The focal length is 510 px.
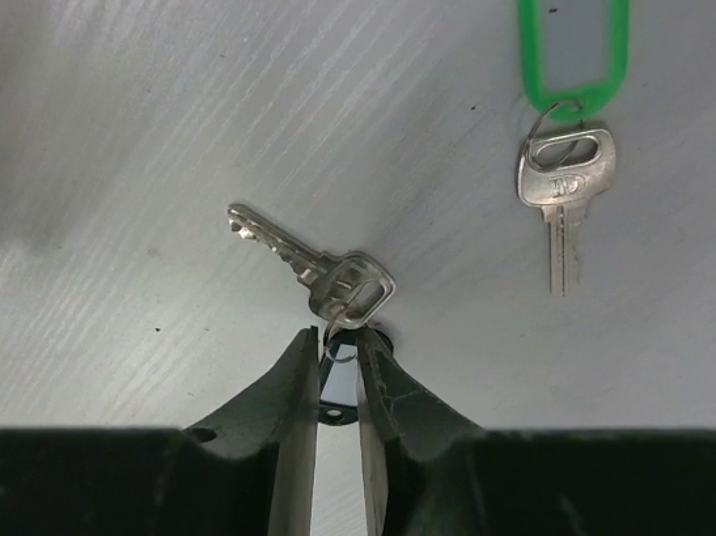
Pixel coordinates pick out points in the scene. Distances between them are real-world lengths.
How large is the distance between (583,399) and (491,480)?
6.76 inches

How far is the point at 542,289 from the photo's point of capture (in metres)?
0.15

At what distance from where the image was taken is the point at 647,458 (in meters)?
0.03

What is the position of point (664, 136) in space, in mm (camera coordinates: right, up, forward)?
(77, 33, 130)

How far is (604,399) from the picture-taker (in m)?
0.18

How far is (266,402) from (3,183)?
0.10 meters

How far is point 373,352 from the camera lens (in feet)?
0.39

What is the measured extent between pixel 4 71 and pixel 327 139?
2.95 inches

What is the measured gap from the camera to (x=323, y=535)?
233 mm

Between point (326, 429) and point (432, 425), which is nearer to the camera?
point (432, 425)

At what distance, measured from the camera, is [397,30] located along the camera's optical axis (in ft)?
0.37

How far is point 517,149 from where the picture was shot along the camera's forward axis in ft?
0.43

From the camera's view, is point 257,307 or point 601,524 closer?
point 601,524

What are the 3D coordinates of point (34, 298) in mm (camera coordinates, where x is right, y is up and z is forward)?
(-97, -9, 150)

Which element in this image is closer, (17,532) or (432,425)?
(17,532)

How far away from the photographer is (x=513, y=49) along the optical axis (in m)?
0.12

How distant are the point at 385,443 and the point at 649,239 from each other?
11.6 centimetres
